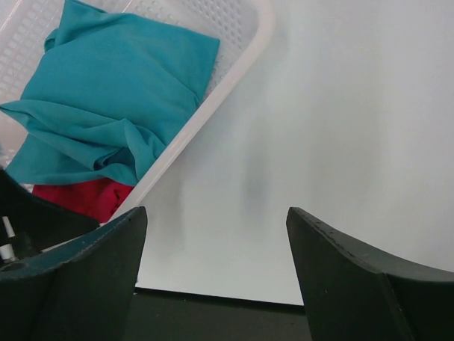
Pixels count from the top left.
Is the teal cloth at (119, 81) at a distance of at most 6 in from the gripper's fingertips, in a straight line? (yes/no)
no

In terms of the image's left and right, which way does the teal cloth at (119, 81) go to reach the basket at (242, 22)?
right

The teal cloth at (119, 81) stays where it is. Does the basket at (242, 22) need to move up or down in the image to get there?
down

